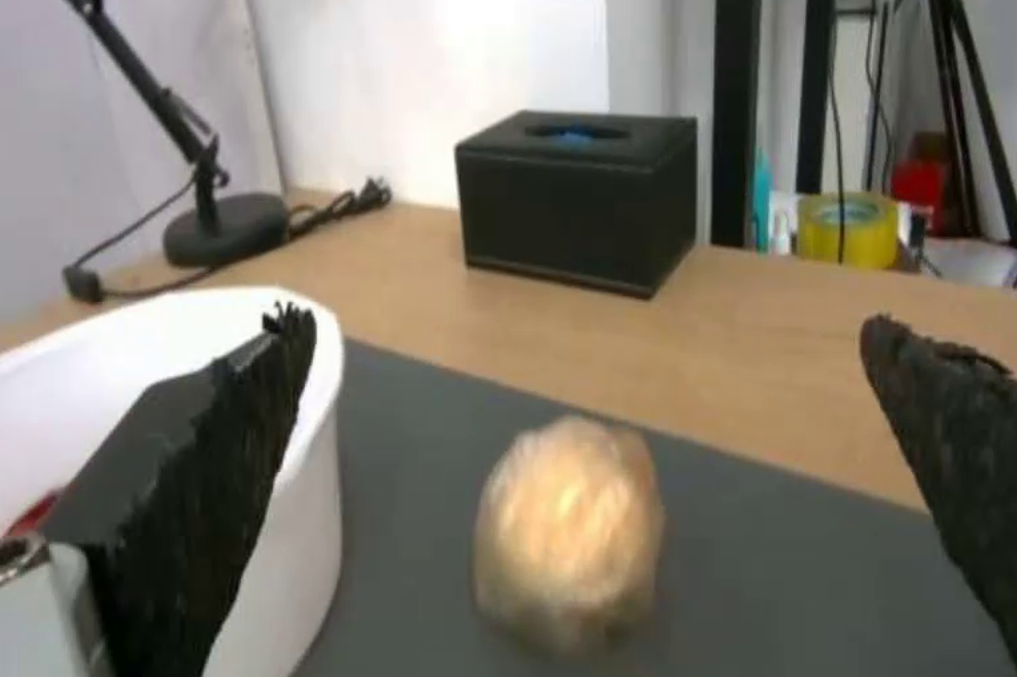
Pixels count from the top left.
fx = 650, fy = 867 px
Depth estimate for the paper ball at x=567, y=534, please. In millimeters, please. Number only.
282
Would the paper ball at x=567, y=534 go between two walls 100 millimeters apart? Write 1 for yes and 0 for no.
1
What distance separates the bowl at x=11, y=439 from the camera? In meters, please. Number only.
0.351
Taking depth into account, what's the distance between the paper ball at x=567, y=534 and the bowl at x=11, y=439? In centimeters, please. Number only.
30.9
